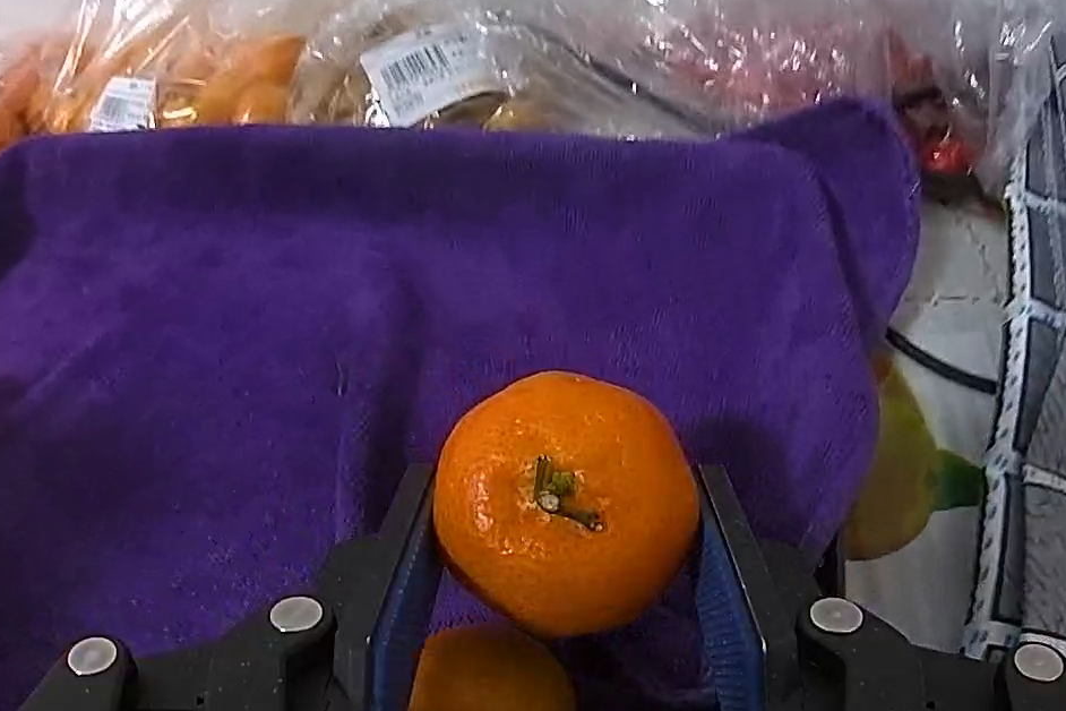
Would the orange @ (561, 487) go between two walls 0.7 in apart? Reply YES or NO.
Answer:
NO
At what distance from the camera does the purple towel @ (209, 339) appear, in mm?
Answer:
194 mm
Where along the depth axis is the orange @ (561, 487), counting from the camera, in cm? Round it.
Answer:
10 cm
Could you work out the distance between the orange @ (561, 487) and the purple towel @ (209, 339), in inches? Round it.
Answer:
6 in
